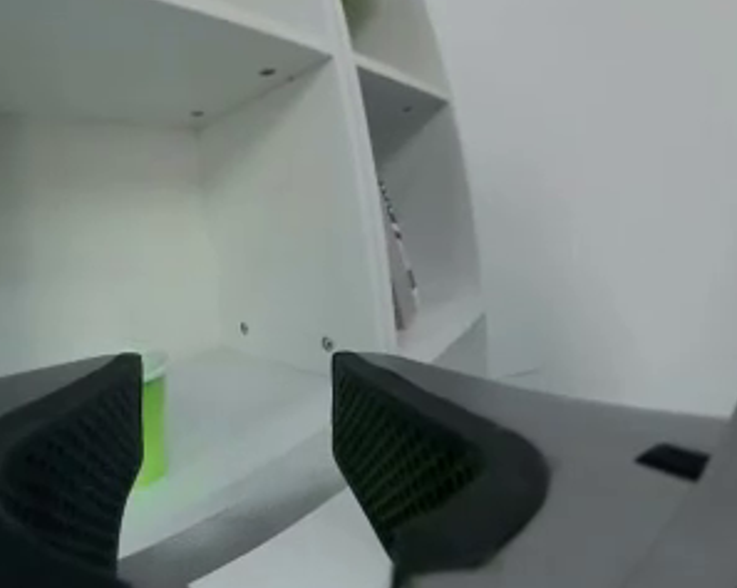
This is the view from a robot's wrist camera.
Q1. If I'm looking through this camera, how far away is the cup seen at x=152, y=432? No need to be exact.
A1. 9 inches

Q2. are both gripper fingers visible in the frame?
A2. Yes, both are.

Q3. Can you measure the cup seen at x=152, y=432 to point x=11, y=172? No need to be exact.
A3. 11 inches

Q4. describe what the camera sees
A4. Two dark, ridged gripper fingers are open in front of a white shelving unit, with a bright green item partly hidden behind the left finger and a thin item leaning in a narrower compartment to the right.

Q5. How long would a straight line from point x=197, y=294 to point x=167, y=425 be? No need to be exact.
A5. 8 inches

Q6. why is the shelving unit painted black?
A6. It isn't black, it's white.

